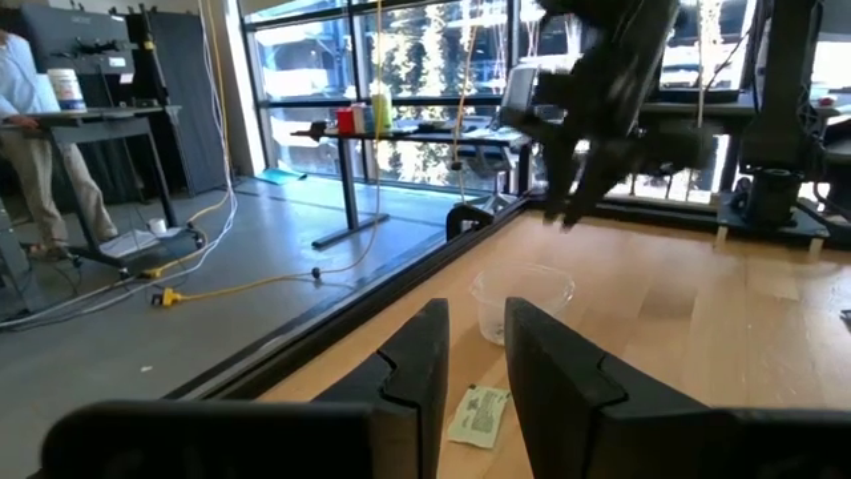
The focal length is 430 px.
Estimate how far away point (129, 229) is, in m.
3.036
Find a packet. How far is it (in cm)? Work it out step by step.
Position in the image: (480, 415)
Endpoints: (458, 408), (500, 422)
Apparent size = sqrt((500 - 458)^2 + (422 - 408)^2) = 44 px
Real size: about 3.3 cm
Depth = focal length * real size / apparent size = 430 * 3.3 / 44 = 32.2 cm
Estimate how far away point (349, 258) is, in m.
2.725
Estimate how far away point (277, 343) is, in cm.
38.5
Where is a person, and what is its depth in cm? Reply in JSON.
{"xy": [36, 166], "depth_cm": 255.5}
